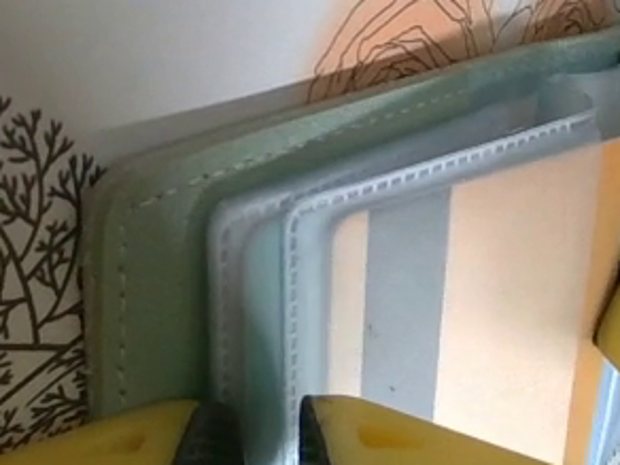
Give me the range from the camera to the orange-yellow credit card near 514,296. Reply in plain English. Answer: Roughly 12.3cm.
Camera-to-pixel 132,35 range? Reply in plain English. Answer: Close to 7.4cm.
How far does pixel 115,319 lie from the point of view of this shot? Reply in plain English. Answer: Maybe 8.1cm.
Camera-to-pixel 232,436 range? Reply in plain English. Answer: It's about 9.1cm away.
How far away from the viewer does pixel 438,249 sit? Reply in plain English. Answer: I'd say 10.6cm.
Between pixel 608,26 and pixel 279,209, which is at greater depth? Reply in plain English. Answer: Pixel 608,26, it's more distant.
